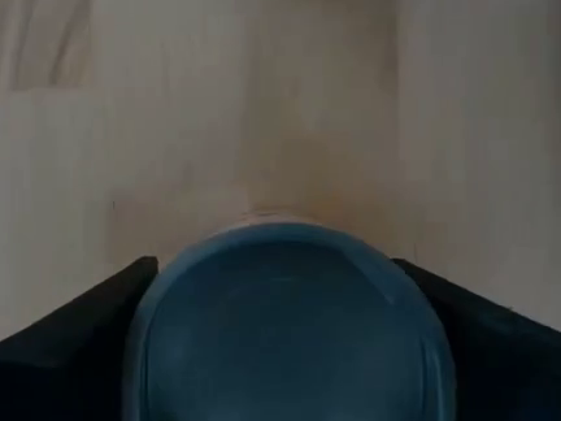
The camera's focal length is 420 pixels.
Camera distance of the surface at x=95, y=320?
6.8 cm
Say how far the surface at x=356, y=294 is from the surface at x=147, y=367.
4.3 cm
Distance of the surface at x=4, y=190 from the lens?
12.8 cm
Quick one: the surface at x=356, y=294 nearer the lens than the surface at x=60, y=174? Return a boolean.
true
Distance from camera: which is greater, the surface at x=147, y=367 or the surface at x=25, y=322?
the surface at x=25, y=322
From the camera, how far is the surface at x=496, y=264?
14.4 cm
How far does the surface at x=60, y=174 sit from the surface at x=95, y=320?
7.9 cm
